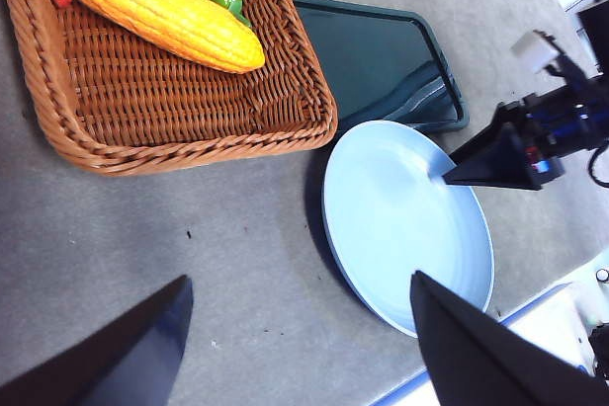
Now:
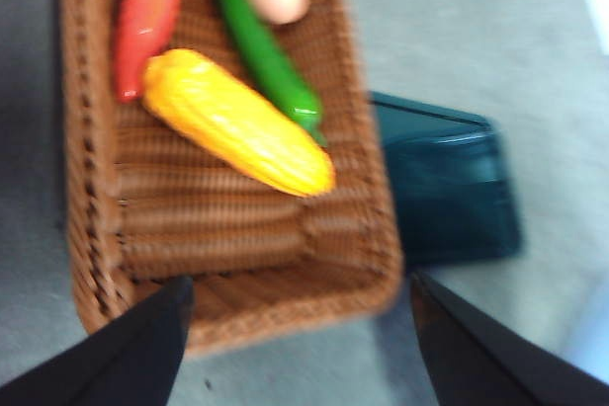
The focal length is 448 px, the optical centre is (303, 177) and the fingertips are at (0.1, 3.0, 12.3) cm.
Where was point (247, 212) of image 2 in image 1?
[197, 96]
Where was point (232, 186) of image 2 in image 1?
[178, 74]
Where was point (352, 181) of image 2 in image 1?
[284, 53]
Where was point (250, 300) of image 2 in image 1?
[204, 140]
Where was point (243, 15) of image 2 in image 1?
out of view
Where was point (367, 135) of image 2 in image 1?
[290, 10]
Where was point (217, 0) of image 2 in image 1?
out of view
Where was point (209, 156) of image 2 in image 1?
[151, 47]
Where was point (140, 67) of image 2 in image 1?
out of view
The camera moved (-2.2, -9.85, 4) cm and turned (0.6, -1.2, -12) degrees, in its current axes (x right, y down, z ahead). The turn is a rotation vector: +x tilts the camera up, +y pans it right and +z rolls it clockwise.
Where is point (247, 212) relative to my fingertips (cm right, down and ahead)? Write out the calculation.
In image 1: (197, 96)
Lens distortion: small
Corrected for the turn = (197, 96) rotated by (-0.6, 1.2, 12) degrees = (226, 82)
Shift in y = 82 - 212 = -130 px
Pixels from centre = 82 - 177 = -95 px
Depth = (focal length · move down - pixels from centre · move ahead) / shift = (448 · (-9.85) - (-95) · 4) / (-130) = (-4412.8 - (-380)) / (-130) = -4032.8 / (-130) = 31.0 cm
Right of the camera = (x - centre x) · depth / focal length = (247 - 303) · 31.0 / 448 = -3.9 cm
Down from the camera = (y - centre y) · depth / focal length = (212 - 177) · 31.0 / 448 = 2.4 cm
From the fingertips = (right, down, depth) - fingertips = (-3.9, 2.4, 31.0) - (0.1, 3.0, 12.3) = (-4.0, -0.6, 18.7) cm
Between the fingers? no
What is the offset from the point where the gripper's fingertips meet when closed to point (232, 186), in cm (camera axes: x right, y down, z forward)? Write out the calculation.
In image 1: (178, 74)
Lens distortion: small
Corrected for the turn = (178, 74) rotated by (-0.6, 1.2, 12) degrees = (212, 57)
Shift in y = 57 - 186 = -129 px
Pixels from centre = 57 - 177 = -120 px
Depth = (focal length · move down - pixels from centre · move ahead) / shift = (448 · (-9.85) - (-120) · 4) / (-129) = (-4412.8 - (-480)) / (-129) = -3932.8 / (-129) = 30.5 cm
Right of the camera = (x - centre x) · depth / focal length = (232 - 303) · 30.5 / 448 = -4.8 cm
Down from the camera = (y - centre y) · depth / focal length = (186 - 177) · 30.5 / 448 = 0.6 cm
From the fingertips = (right, down, depth) - fingertips = (-4.8, 0.6, 30.5) - (0.1, 3.0, 12.3) = (-4.9, -2.4, 18.2) cm
Between the fingers? no
